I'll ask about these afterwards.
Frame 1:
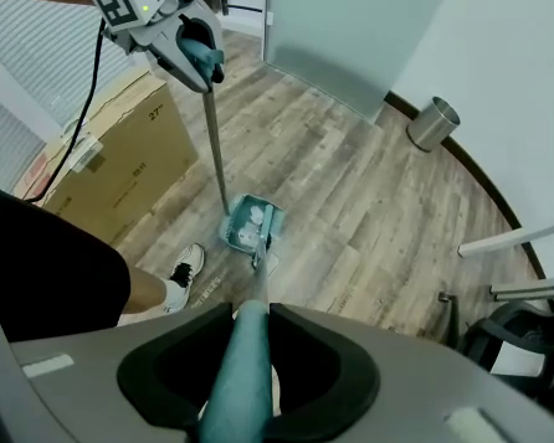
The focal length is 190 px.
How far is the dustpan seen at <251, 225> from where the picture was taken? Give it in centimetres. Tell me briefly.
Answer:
Somewhere near 80.4 cm.
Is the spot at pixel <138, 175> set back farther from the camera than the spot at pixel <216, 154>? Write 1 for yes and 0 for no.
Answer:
1
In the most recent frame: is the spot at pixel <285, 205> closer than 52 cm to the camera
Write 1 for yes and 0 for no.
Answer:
0
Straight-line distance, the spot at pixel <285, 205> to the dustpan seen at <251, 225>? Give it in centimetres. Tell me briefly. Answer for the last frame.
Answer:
~18.5 cm
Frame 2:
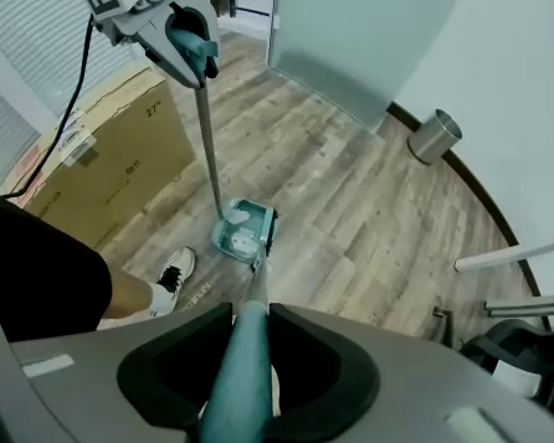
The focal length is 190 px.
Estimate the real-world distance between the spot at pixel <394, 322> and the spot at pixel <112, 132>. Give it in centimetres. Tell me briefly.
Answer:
Somewhere around 133.6 cm.
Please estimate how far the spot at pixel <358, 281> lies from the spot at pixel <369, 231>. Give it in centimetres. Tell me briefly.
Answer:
~24.5 cm
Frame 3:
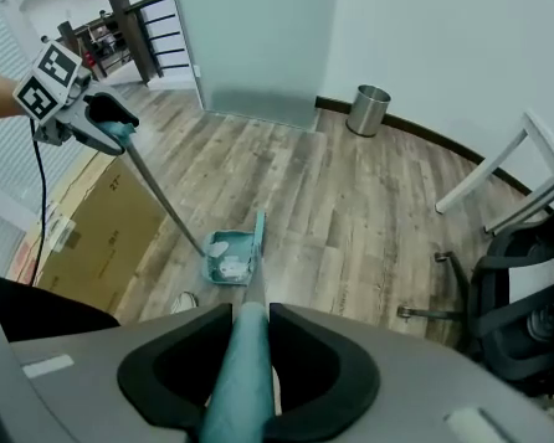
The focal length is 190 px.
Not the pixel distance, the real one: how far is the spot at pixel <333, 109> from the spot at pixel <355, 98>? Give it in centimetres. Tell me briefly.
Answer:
Just about 27.3 cm.
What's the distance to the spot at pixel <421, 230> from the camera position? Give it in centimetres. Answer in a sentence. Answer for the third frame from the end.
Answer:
I'd estimate 91.9 cm.
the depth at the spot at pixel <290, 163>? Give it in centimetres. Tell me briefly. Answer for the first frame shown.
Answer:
93.0 cm or so.
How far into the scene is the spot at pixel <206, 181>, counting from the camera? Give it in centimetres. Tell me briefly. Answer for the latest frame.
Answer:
Maybe 102.0 cm.
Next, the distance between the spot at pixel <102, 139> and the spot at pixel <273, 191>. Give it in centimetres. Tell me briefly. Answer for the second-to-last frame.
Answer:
About 70.2 cm apart.
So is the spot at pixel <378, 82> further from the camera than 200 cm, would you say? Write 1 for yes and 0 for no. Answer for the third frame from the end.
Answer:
0
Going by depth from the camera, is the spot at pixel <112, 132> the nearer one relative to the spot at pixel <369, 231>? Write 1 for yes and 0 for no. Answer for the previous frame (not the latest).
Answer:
1
